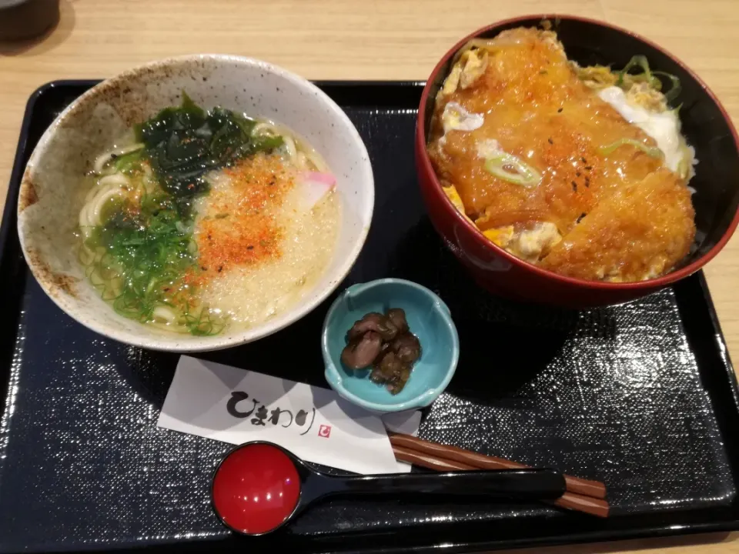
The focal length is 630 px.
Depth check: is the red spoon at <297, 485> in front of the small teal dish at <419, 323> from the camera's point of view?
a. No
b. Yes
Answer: b
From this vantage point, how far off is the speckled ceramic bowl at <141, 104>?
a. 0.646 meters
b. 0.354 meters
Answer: b
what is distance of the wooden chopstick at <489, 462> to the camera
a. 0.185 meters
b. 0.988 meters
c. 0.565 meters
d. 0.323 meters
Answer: d
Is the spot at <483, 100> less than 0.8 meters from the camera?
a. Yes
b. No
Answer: a
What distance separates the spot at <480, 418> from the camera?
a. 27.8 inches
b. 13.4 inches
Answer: b
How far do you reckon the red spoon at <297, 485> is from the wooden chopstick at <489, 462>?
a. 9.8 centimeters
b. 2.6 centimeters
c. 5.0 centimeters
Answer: a
